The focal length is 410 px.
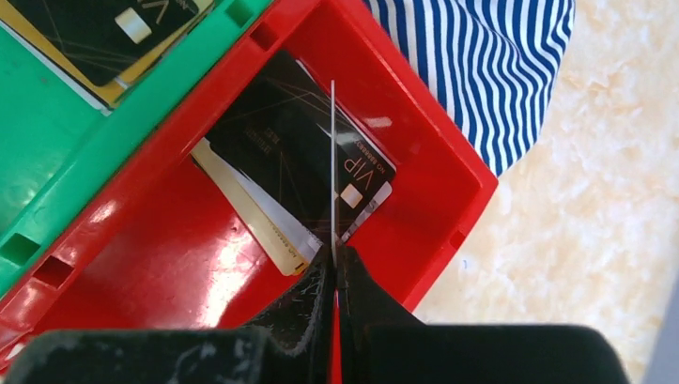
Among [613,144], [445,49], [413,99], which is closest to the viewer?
[413,99]

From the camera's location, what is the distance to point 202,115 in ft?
0.41

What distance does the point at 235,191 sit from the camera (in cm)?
18.9

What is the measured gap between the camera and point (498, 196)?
29.2 cm

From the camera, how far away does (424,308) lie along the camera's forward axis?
274 millimetres

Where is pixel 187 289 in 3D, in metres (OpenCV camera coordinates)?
(-0.075, 0.048, 0.202)

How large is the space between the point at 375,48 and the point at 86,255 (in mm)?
113

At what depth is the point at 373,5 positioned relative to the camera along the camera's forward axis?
20.6 centimetres

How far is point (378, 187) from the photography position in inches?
8.55

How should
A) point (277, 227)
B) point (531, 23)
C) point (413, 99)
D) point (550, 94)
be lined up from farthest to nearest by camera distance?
point (550, 94)
point (531, 23)
point (277, 227)
point (413, 99)

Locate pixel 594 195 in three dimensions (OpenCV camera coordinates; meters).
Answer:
(0.221, 0.003, 0.344)

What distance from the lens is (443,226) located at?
180mm

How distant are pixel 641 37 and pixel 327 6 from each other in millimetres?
348

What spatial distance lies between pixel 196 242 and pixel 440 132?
12.7 cm

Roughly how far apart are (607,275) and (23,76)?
1.459ft

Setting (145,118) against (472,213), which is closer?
(145,118)

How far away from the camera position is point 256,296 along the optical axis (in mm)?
217

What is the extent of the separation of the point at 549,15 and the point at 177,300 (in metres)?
0.28

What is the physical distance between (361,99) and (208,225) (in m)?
0.10

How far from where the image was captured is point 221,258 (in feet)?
0.68

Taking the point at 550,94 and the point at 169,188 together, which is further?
the point at 550,94

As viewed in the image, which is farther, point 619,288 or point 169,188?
point 619,288

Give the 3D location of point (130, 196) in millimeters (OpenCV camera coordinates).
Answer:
(-60, 1, 117)
